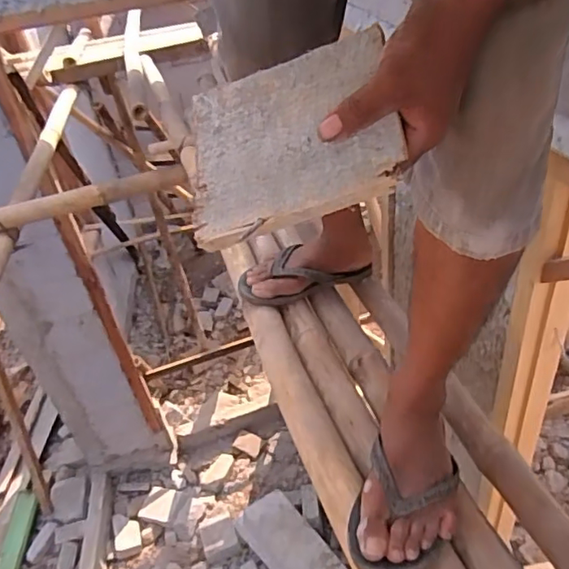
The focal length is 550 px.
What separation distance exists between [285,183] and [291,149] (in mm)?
29

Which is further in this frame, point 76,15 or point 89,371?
point 89,371

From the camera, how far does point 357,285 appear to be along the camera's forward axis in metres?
1.030

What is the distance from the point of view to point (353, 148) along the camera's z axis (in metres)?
0.382

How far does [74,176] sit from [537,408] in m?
2.238

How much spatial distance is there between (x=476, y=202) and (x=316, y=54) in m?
0.177

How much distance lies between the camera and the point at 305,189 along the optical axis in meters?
0.392

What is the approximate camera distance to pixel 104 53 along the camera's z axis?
2.524m

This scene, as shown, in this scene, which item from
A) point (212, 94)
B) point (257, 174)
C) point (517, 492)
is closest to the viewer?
point (257, 174)

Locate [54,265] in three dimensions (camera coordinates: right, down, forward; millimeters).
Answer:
(-999, -87, 2486)

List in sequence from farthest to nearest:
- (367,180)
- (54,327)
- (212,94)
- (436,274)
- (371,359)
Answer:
1. (54,327)
2. (371,359)
3. (436,274)
4. (212,94)
5. (367,180)

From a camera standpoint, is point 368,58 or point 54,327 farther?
point 54,327

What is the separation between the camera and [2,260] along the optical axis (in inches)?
55.93

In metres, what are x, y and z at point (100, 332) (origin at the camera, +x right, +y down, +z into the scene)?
(-0.877, 0.229, 2.726)

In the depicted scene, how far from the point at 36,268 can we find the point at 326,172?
2323 mm

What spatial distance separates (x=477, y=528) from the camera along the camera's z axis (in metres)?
0.630

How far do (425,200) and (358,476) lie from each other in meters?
0.358

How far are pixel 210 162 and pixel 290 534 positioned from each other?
8.472 ft

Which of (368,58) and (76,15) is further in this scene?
(76,15)

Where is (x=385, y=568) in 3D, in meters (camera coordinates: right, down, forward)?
(0.106, 0.294, 0.580)

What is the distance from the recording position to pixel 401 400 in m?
0.662

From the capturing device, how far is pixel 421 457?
63.8 cm

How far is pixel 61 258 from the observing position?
2.517 m
